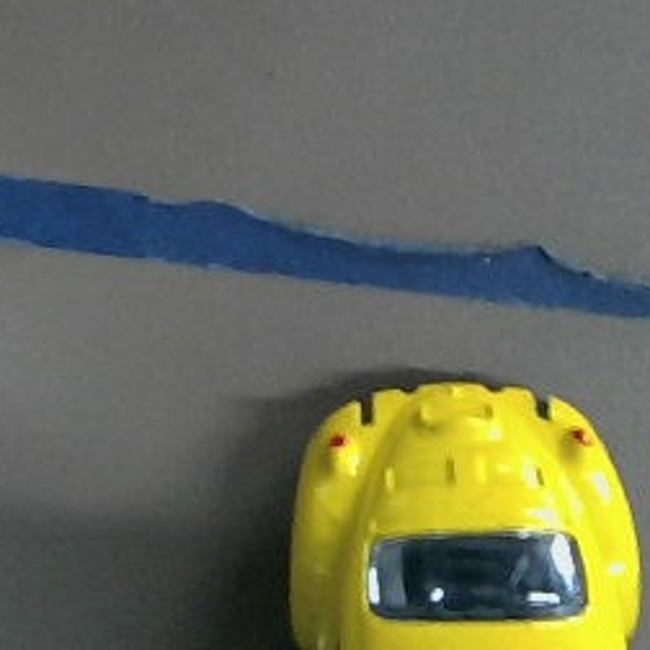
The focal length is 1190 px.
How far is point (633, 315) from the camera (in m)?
0.178
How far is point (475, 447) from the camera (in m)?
0.155
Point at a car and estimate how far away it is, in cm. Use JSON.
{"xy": [465, 555], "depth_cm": 14.5}
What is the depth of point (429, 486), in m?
0.152
